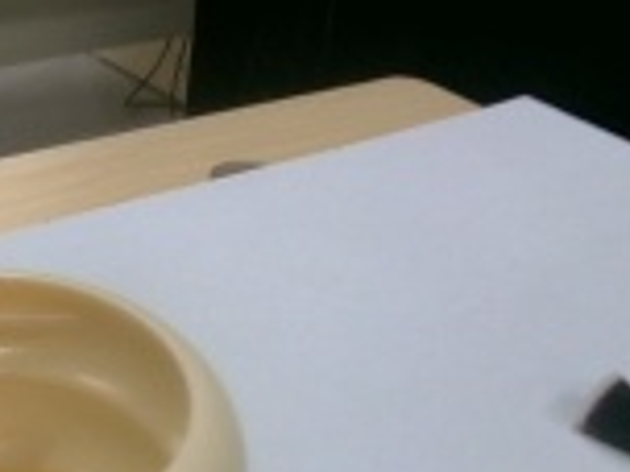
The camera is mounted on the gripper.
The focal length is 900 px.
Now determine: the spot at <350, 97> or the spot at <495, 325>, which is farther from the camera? spot at <350, 97>
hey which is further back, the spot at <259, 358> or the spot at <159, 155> spot at <159, 155>
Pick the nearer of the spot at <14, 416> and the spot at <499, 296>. spot at <14, 416>
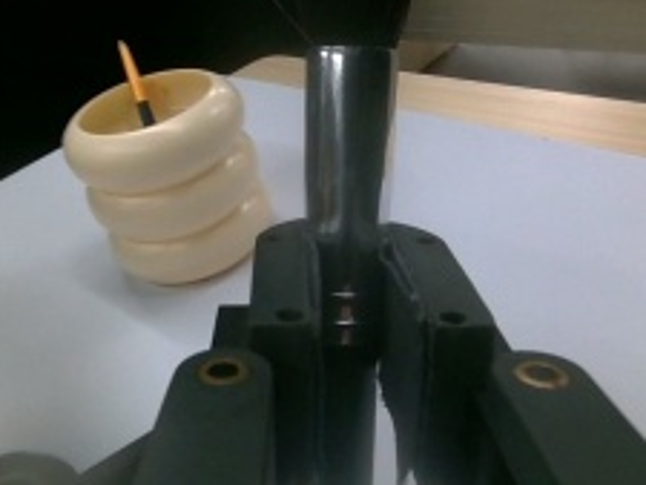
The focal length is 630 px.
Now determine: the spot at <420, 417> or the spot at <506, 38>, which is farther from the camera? spot at <506, 38>
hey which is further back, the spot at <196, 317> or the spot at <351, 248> spot at <196, 317>
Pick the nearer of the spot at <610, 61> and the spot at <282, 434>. spot at <282, 434>
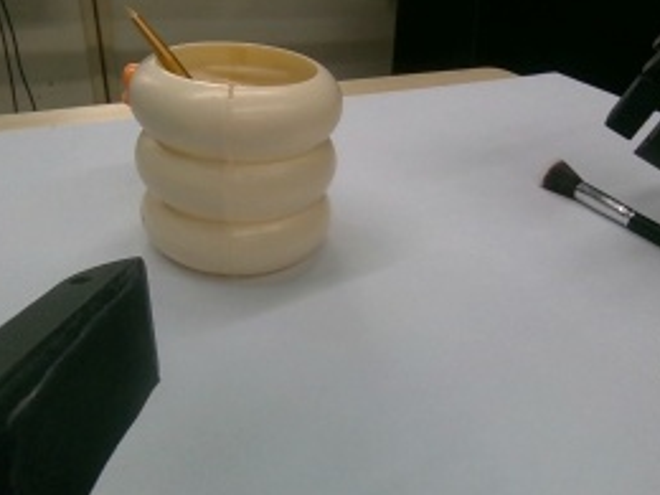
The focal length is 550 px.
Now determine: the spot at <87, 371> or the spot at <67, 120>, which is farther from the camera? spot at <67, 120>
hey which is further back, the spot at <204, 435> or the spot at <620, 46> spot at <620, 46>
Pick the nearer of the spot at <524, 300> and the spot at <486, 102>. spot at <524, 300>
